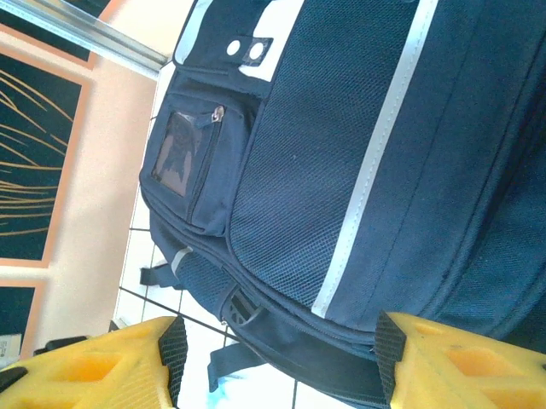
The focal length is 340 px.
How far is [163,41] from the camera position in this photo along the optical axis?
1.922 feet

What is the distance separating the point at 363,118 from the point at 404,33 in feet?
0.156

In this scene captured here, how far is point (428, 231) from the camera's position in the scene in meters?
0.156

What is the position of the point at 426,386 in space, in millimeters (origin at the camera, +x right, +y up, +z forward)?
(29, -34, 63)

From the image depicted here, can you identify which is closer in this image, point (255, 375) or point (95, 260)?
point (255, 375)

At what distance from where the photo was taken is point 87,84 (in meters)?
0.585

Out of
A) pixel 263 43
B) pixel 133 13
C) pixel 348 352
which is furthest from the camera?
pixel 133 13

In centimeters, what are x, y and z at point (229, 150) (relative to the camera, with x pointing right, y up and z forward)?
(-3.4, 4.6, 26.9)

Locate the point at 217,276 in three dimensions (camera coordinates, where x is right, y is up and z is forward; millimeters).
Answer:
(-49, -60, 295)

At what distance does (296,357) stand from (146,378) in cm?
17.4

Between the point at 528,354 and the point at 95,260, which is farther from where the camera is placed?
the point at 95,260

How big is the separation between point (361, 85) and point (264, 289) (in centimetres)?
13.9

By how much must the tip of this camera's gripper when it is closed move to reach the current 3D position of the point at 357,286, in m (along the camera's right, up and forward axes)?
(0.043, -0.007, 0.085)

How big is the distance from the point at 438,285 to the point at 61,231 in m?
0.579

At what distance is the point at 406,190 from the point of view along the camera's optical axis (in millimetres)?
163

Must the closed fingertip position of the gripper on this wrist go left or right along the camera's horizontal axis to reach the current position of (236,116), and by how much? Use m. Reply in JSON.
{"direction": "left", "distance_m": 0.031}

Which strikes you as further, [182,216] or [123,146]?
[123,146]

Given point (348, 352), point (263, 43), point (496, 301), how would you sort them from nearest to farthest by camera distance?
point (496, 301)
point (348, 352)
point (263, 43)

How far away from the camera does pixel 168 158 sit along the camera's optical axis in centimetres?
35.0

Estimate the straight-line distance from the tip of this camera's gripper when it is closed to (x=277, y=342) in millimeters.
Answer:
157

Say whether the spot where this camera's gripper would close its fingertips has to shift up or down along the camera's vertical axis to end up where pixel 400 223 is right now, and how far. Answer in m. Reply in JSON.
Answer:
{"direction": "up", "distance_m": 0.027}

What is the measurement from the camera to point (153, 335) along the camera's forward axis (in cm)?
7.7

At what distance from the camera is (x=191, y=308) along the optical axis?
0.400 m

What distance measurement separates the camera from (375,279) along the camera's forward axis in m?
0.172

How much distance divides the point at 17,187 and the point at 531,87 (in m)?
0.628

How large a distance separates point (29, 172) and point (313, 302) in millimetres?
537

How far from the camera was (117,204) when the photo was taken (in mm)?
599
